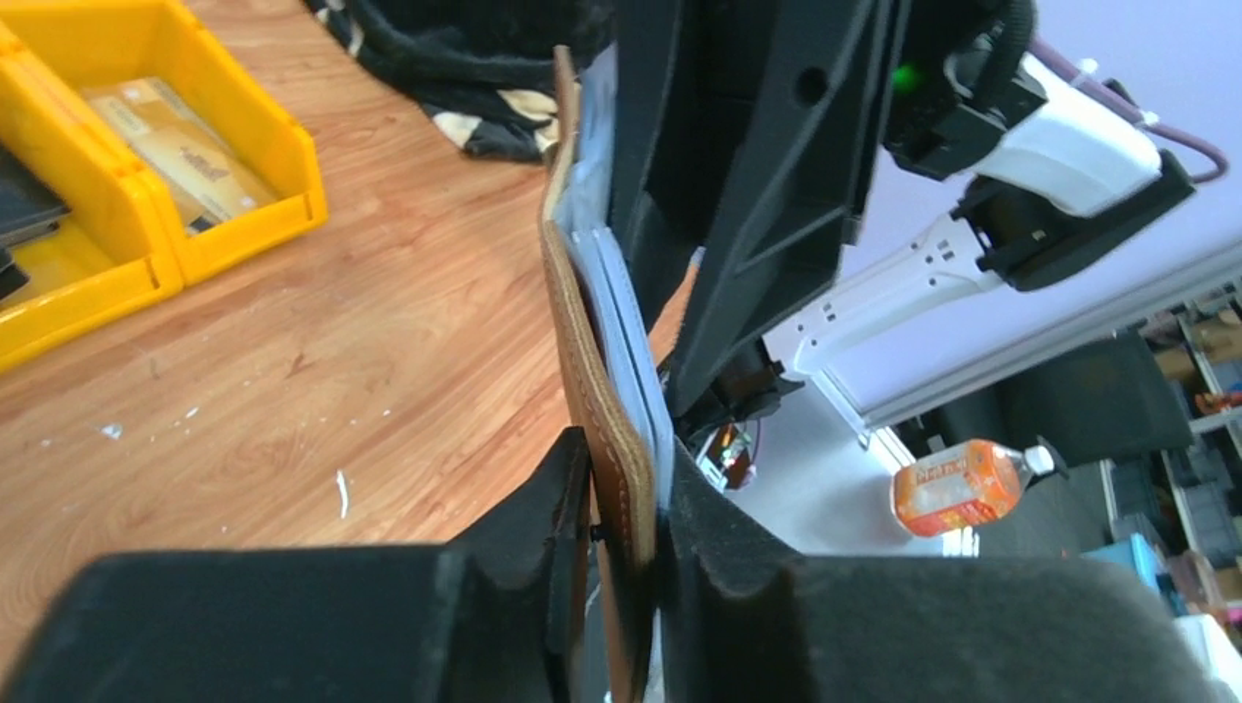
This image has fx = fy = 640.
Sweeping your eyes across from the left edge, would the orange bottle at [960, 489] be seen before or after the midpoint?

after

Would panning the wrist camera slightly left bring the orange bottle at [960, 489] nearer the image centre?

no

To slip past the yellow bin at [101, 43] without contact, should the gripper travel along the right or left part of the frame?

right

